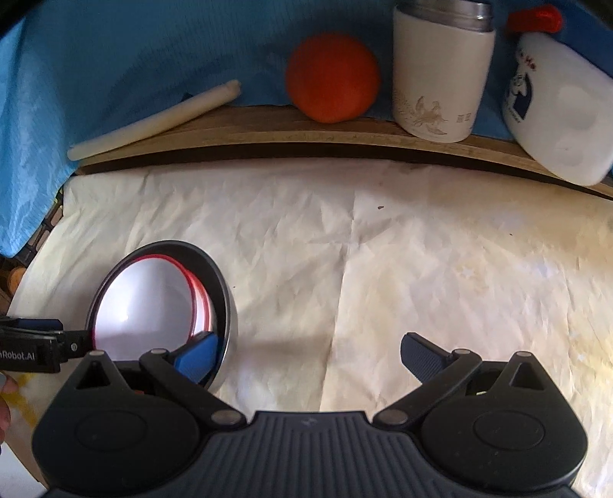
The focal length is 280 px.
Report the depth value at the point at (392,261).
Estimated at 21.0 centimetres.

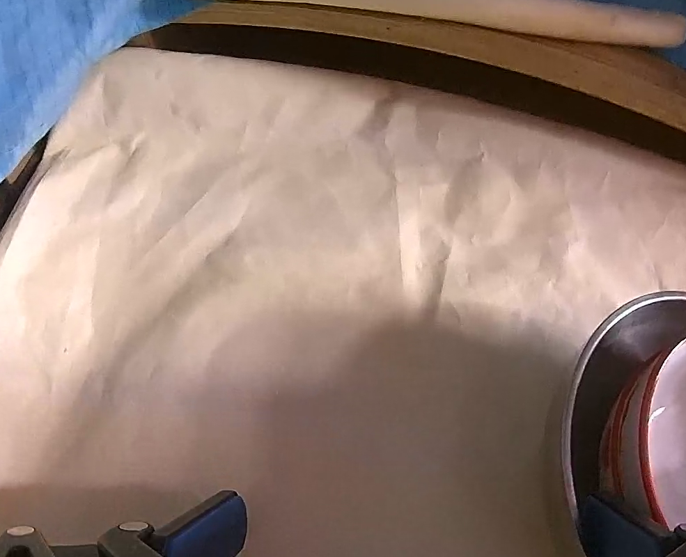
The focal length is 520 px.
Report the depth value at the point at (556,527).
Estimated at 16.1 centimetres.

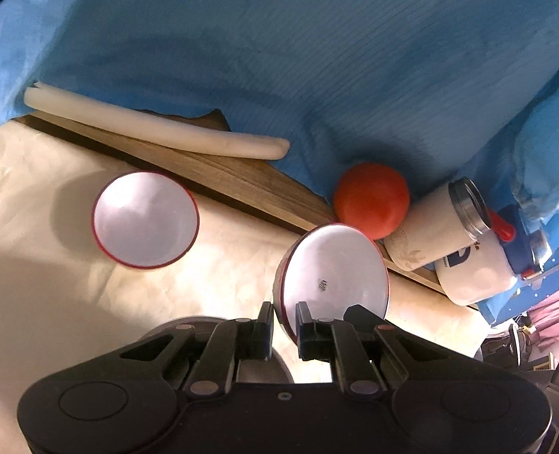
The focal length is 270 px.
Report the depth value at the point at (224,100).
Estimated at 22.6 centimetres.

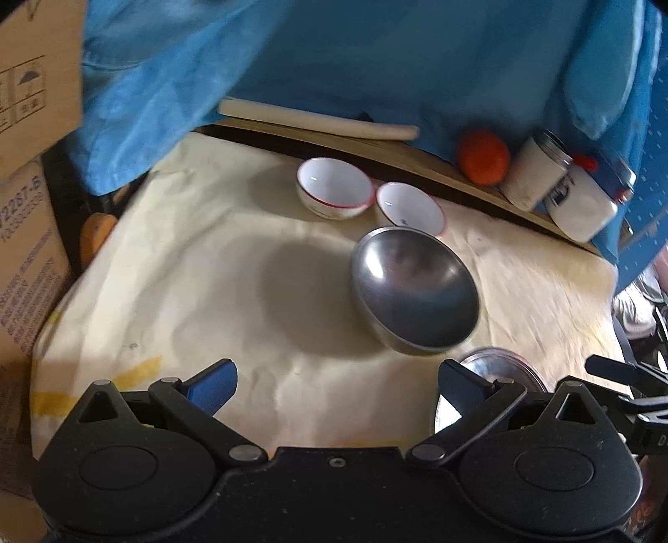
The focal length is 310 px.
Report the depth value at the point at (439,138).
Estimated at 37.1 centimetres.

